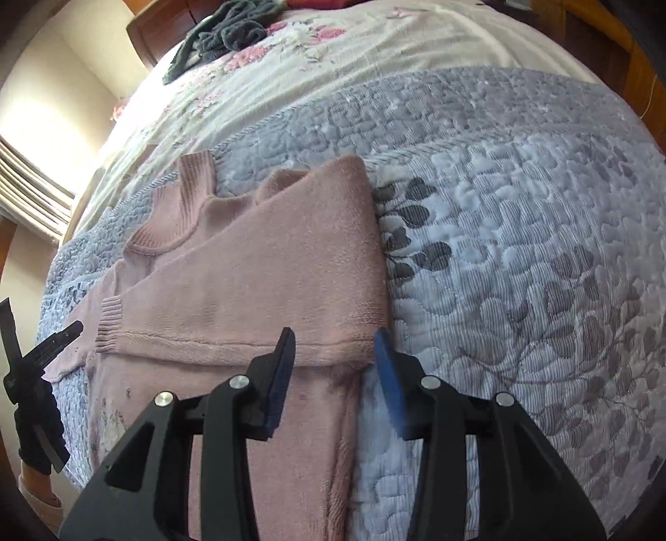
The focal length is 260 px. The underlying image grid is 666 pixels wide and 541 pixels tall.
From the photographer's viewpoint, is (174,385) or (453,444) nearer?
(453,444)

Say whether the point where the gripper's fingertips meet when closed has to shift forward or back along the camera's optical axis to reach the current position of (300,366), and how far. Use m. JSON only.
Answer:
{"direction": "forward", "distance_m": 0.036}

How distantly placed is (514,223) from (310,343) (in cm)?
16.6

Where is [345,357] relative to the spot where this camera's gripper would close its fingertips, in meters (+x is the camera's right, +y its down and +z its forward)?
(0.006, 0.013, 0.017)

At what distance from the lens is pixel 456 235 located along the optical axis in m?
0.159

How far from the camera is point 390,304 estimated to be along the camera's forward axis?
164 millimetres

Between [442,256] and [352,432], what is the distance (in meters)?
0.126

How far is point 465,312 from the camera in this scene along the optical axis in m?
0.140

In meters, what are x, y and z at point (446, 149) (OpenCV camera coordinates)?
(0.099, -0.109, 0.190)

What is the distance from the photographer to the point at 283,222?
0.645ft

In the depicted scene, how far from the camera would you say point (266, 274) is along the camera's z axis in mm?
194

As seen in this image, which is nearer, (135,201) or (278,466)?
(278,466)

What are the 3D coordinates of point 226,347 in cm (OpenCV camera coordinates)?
(-9.0, 6.2, 19.4)

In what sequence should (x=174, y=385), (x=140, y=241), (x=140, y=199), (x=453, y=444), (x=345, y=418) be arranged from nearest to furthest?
(x=453, y=444)
(x=345, y=418)
(x=174, y=385)
(x=140, y=241)
(x=140, y=199)

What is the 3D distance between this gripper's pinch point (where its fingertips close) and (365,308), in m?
0.031

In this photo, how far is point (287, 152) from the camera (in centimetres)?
27.1

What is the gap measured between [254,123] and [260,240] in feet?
0.827

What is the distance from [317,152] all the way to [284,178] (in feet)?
0.197

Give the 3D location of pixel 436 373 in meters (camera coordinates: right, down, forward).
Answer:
(0.060, 0.058, 0.133)

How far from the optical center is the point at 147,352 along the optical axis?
0.767 feet

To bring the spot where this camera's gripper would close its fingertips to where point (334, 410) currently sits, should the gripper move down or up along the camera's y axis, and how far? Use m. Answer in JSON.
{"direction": "down", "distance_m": 0.047}

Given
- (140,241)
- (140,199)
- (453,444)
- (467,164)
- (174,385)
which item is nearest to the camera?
(453,444)

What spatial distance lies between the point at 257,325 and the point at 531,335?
19.4cm

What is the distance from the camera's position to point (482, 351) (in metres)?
0.128

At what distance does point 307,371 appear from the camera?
6.35 inches

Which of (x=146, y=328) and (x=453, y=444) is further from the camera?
(x=146, y=328)

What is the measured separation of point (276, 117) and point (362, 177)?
0.228 m
